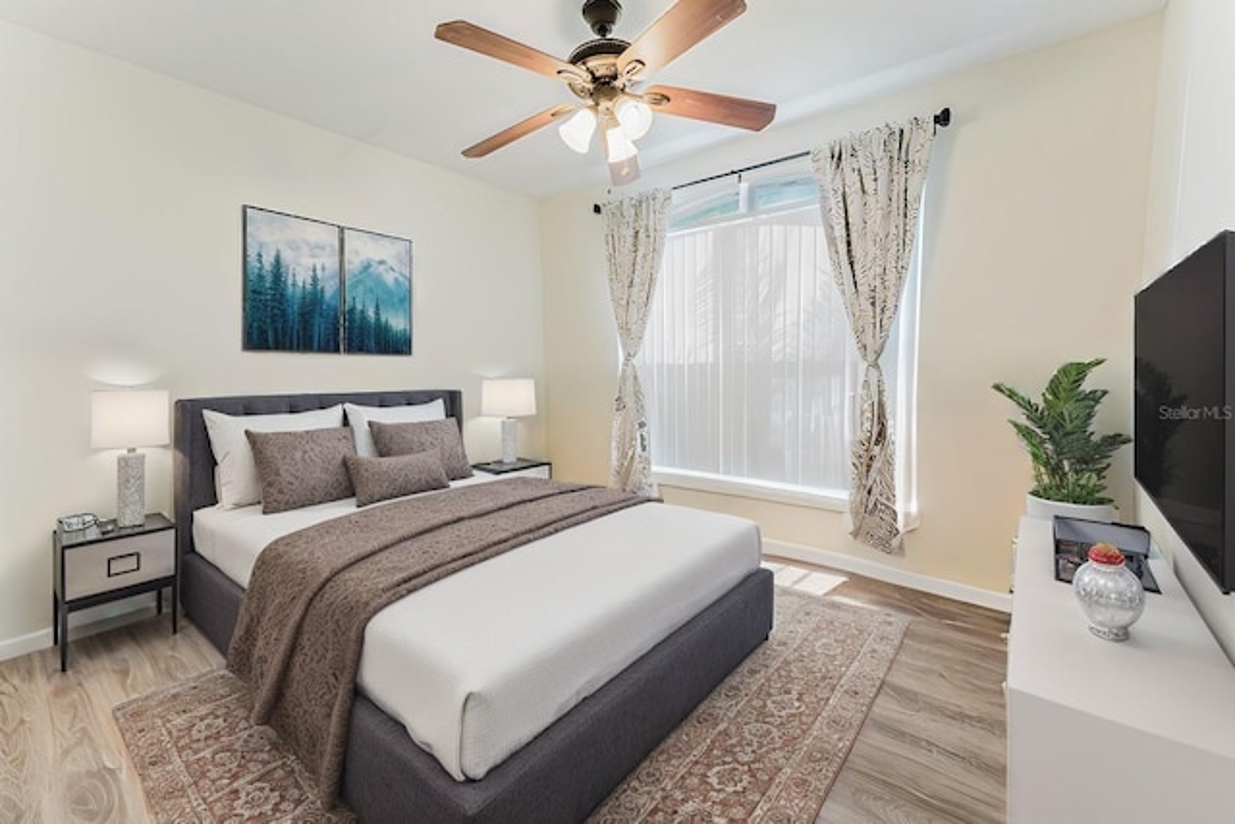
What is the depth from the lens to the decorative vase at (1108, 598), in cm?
129.0
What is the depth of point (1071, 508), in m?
2.277
